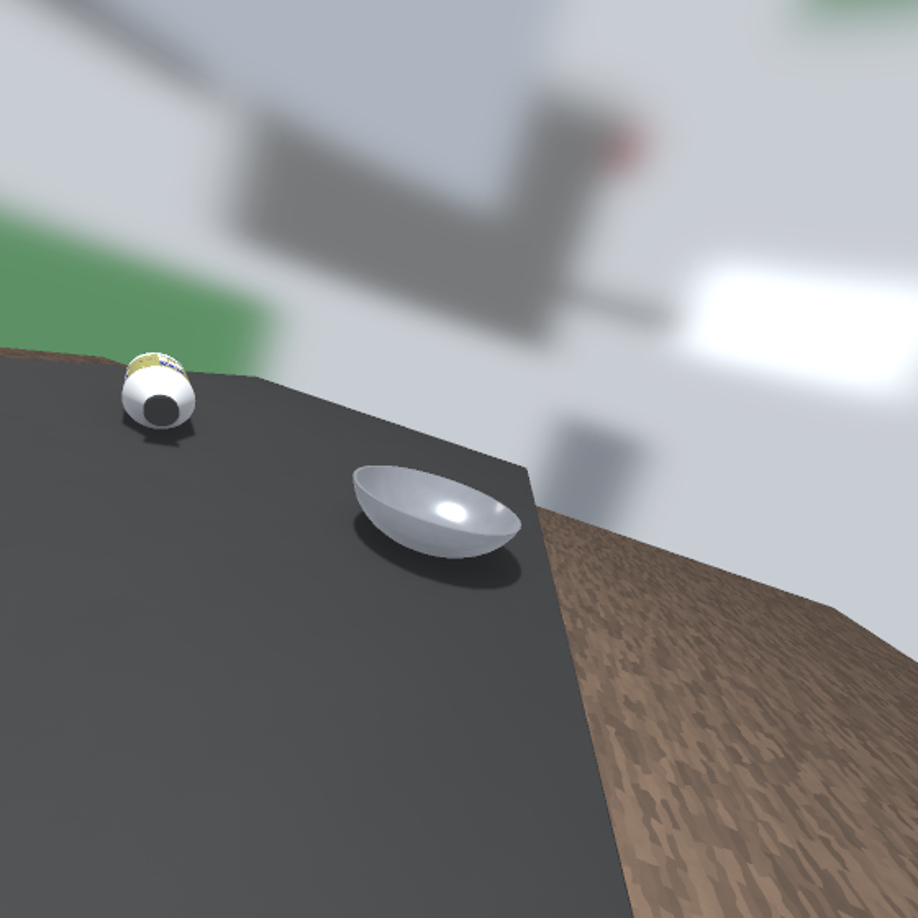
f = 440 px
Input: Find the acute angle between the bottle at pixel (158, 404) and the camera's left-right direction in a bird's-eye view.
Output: 54 degrees
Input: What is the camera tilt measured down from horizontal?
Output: 10 degrees
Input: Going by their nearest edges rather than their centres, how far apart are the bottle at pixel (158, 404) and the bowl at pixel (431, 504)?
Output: 7.7in
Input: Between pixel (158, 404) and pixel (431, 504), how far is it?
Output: 11.4in
